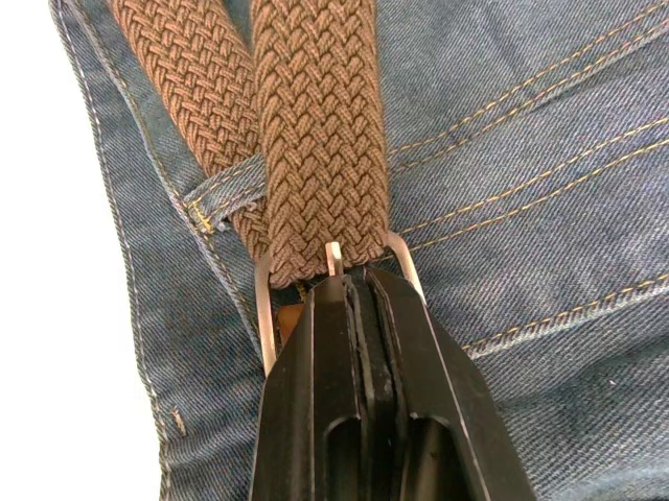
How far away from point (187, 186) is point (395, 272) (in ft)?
0.221

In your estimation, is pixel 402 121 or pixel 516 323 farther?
pixel 402 121

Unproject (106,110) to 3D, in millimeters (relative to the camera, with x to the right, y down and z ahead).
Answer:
(-85, -50, 151)

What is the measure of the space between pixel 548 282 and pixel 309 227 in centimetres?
6.1

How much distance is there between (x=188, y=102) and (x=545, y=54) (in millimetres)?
105

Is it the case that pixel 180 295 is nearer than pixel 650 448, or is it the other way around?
pixel 650 448

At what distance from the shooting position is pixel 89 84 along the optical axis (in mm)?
153

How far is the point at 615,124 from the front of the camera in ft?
0.348

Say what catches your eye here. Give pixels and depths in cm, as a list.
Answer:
- buckle (406,262): 9.7 cm
- braided belt (319,146): 9.7 cm

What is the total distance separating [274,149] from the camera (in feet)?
0.319

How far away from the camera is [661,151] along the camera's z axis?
0.101 meters

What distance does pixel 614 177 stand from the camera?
103mm

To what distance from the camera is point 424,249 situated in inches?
4.42

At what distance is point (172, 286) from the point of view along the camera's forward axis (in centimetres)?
12.5

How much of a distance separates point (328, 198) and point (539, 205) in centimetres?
5.7

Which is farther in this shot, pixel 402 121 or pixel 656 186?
pixel 402 121

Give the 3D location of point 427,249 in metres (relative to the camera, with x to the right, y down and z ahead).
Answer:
(0.026, 0.001, 0.112)

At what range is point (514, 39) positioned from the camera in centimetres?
12.3
